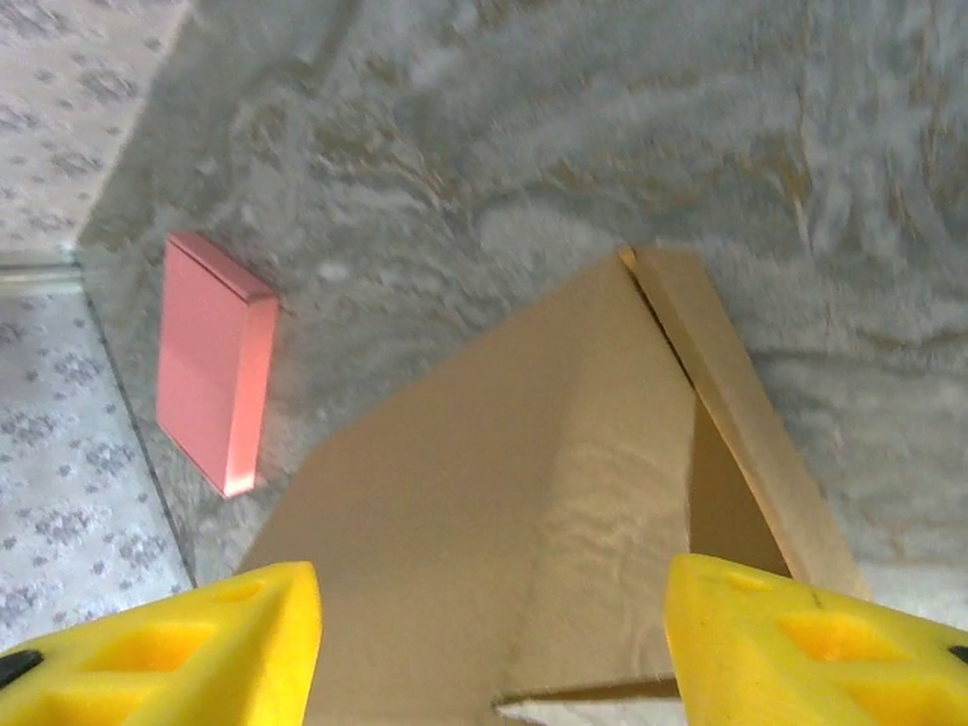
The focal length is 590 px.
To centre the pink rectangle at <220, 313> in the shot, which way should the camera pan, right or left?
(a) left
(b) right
a
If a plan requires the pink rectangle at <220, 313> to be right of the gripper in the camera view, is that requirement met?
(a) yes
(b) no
b
